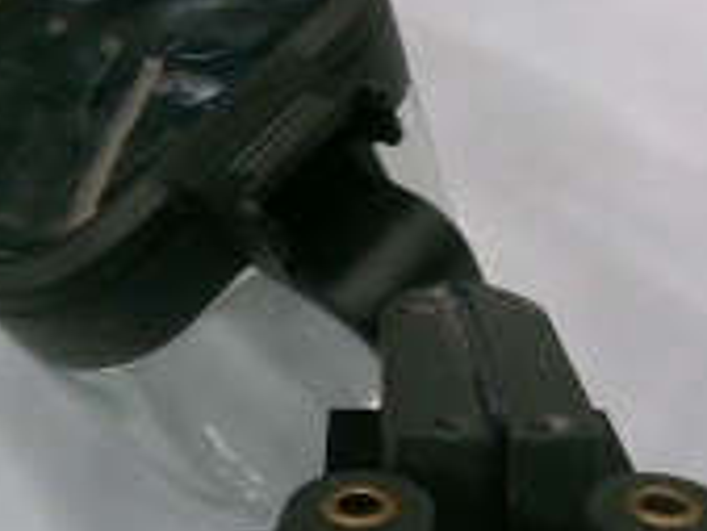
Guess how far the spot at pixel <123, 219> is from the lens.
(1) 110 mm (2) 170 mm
1

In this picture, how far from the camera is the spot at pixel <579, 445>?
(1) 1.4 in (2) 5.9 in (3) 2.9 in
3

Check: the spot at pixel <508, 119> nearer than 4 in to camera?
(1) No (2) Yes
1

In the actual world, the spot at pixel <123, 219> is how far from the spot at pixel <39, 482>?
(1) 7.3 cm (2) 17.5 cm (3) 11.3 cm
3

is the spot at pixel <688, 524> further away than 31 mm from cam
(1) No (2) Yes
2

